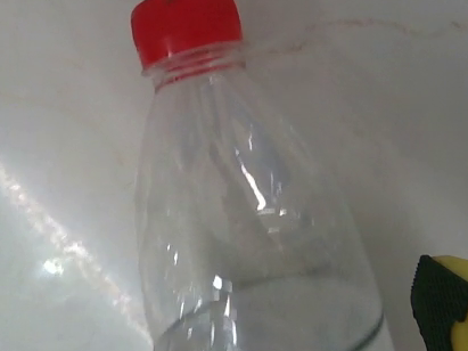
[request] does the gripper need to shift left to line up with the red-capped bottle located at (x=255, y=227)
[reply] No.
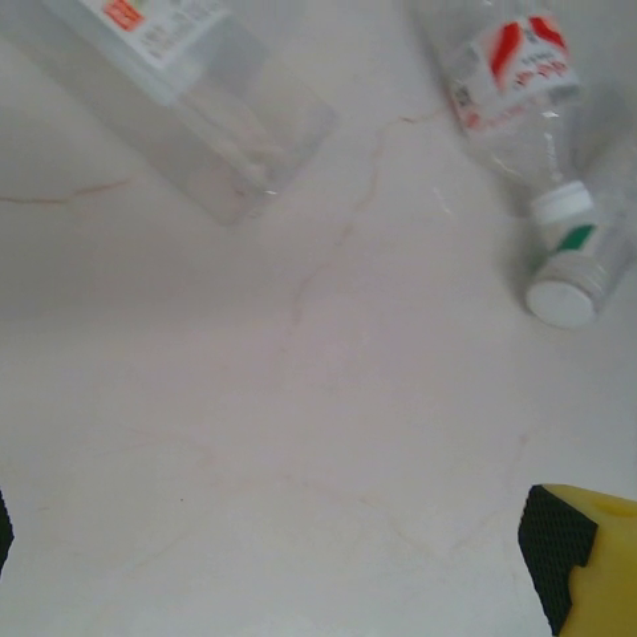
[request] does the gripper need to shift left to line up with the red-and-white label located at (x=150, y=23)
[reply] Yes.
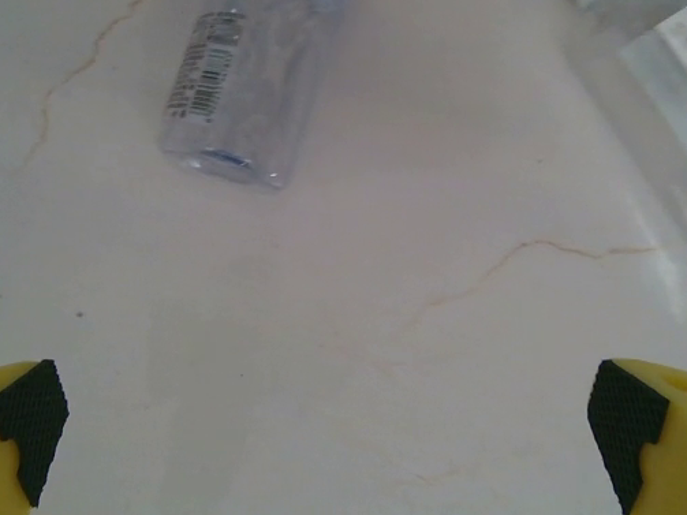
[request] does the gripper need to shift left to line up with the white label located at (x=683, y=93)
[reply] No.
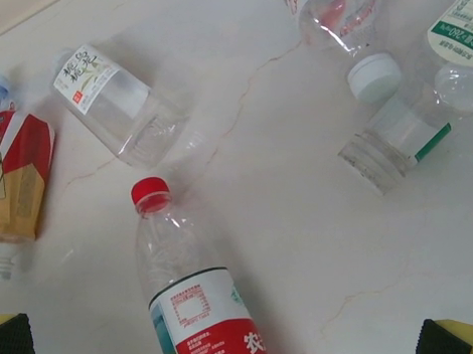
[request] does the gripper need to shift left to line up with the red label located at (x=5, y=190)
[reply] Yes.
